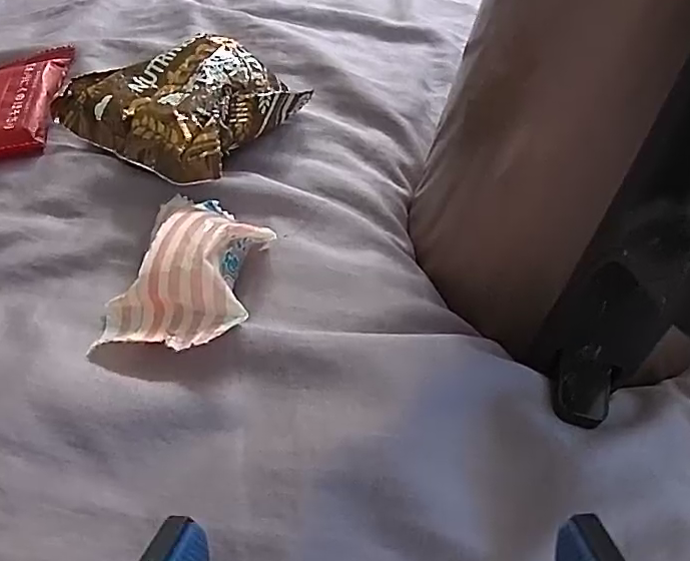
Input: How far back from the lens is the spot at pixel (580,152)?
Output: 0.17 meters or so.
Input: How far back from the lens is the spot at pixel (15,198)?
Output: 0.22 meters or so.
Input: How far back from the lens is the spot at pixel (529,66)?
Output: 0.17 meters or so.
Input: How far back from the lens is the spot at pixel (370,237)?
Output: 0.23 meters or so.
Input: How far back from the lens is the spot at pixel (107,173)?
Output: 0.23 meters or so.
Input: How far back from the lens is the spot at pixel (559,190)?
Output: 0.18 meters or so.
